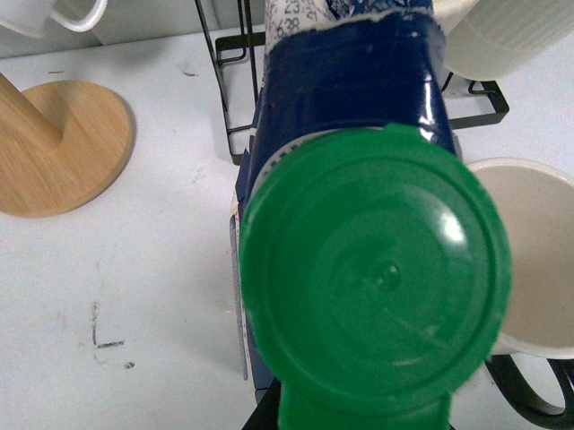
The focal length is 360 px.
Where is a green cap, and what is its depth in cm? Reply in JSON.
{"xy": [378, 287], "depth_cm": 5.5}
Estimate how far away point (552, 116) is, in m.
0.298
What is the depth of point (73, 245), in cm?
25.4
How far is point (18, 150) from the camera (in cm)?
27.3
